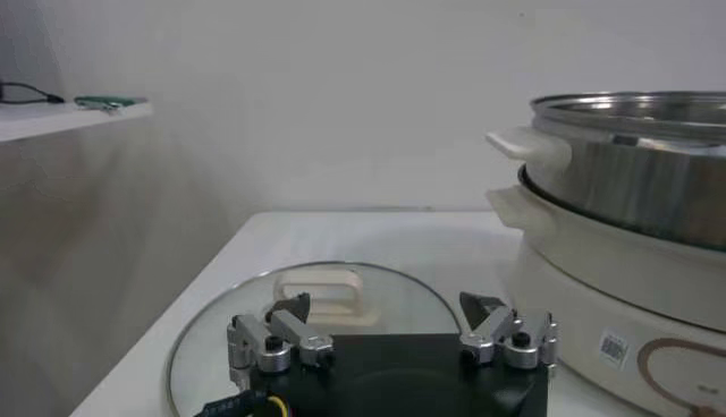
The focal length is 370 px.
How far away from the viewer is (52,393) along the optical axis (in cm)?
91.1

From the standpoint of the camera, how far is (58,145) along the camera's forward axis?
26.75 inches

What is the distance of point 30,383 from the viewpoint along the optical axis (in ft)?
2.95

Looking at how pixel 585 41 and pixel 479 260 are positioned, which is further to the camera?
pixel 585 41

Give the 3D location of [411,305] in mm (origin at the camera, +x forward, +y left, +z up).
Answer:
(417, -50, -104)

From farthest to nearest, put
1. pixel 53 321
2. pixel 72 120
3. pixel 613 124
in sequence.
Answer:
pixel 53 321 > pixel 72 120 > pixel 613 124

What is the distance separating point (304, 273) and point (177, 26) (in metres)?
0.50

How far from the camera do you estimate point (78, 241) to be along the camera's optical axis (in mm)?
749

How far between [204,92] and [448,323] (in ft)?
1.78

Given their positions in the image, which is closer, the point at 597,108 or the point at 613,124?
the point at 613,124

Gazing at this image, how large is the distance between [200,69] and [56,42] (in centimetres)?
24.3

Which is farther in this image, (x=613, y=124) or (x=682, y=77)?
(x=682, y=77)

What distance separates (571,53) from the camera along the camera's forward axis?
1.912 feet

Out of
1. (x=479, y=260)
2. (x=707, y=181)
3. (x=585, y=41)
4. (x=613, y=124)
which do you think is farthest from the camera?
(x=585, y=41)

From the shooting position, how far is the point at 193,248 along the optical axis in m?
0.74

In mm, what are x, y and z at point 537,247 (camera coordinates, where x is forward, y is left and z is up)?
(331, -152, -32)

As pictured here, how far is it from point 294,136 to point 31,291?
2.262ft

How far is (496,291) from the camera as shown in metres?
0.45

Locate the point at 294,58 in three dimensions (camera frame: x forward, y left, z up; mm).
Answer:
(608, 118, 251)

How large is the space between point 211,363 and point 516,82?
0.58 metres

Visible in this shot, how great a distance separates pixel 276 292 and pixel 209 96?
0.43 metres

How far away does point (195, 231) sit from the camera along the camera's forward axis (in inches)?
28.77

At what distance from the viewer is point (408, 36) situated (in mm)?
586
